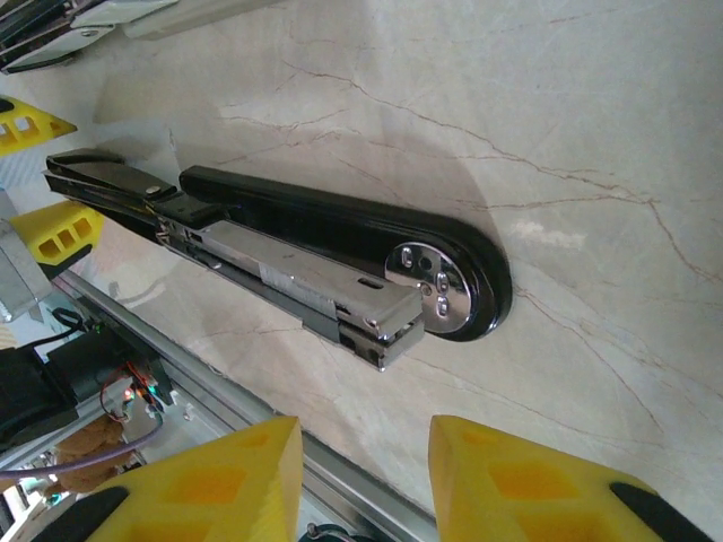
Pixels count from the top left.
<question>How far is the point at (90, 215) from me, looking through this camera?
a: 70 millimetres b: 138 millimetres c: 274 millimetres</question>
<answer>c</answer>
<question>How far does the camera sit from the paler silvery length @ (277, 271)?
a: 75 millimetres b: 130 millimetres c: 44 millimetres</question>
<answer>b</answer>
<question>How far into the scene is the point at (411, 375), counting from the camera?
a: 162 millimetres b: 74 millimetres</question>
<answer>a</answer>
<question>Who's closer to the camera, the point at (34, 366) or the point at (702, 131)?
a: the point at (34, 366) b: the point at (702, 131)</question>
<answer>b</answer>
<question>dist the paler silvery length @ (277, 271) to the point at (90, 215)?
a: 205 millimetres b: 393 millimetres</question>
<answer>a</answer>
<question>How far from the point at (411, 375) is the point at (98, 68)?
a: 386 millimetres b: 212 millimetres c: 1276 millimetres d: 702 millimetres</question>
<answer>b</answer>
